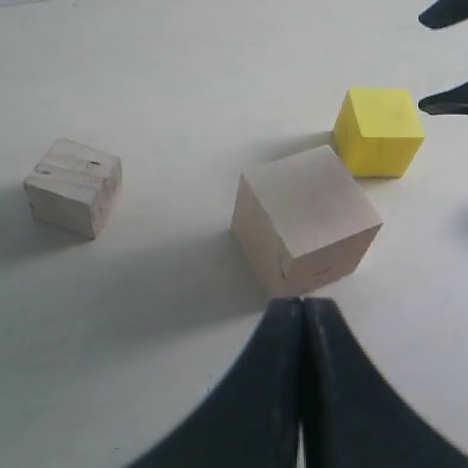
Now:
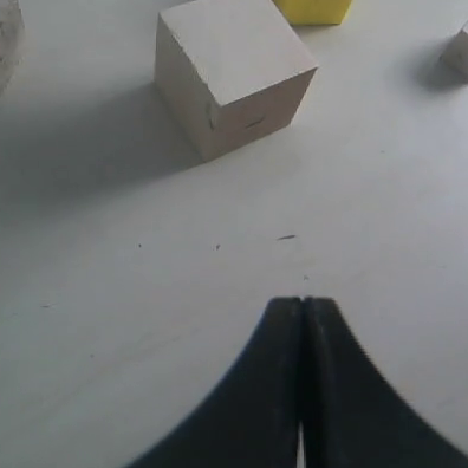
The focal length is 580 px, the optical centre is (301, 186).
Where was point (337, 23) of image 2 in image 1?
[398, 176]
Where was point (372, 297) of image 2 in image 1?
hidden
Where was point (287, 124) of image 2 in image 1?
[353, 271]
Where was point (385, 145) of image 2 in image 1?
[448, 296]
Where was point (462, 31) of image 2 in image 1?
out of view
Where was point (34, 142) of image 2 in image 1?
[120, 284]
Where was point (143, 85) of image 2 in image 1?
[220, 232]
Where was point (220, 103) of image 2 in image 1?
[293, 255]
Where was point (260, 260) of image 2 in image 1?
hidden
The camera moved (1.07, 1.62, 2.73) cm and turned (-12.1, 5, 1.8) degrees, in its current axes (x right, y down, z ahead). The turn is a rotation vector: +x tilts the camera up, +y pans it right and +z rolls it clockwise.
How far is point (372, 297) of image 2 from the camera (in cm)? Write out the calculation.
Match in image 1: hidden, so can't triangulate
Depth by eye ~ 42.2 cm
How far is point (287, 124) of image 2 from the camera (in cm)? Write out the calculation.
Match in image 1: (353, 271)
Lens distortion: small
Without the rotation = (353, 271) rotated by (12.1, -5, -1.8) degrees = (303, 147)
Parallax in y = 147 - 124 = 23 px
Pixels from centre = 147 - 186 = -39 px
Depth = (focal length * move down - pixels from centre * move ahead) / parallax = (580 * 1.62 - (-39) * 2.73) / 23 = (939.6 - (-106.47)) / 23 = 1046.07 / 23 = 45.5 cm
